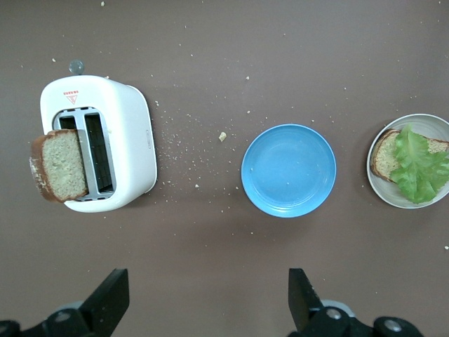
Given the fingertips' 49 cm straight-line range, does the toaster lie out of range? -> No.
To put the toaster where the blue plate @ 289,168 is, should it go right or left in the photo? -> Right.
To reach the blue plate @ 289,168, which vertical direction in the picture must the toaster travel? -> Down.
